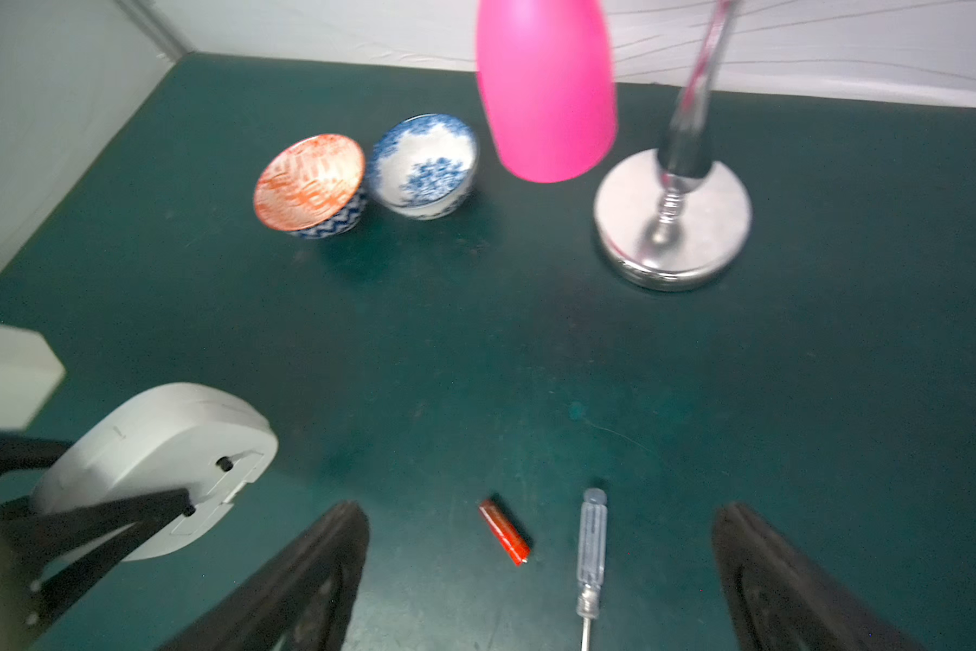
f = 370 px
Determine whether the screwdriver is positioned to the right of the gripper in the frame. Yes.
I need the approach-axis distance from the fingertips to the screwdriver. In cm, please. Answer in a sentence. I'd say 13.6cm.
Along the approach vector, what's the offset from the TCP to the red-orange battery, in cm? Tell me briefly. Something like 12.0cm.
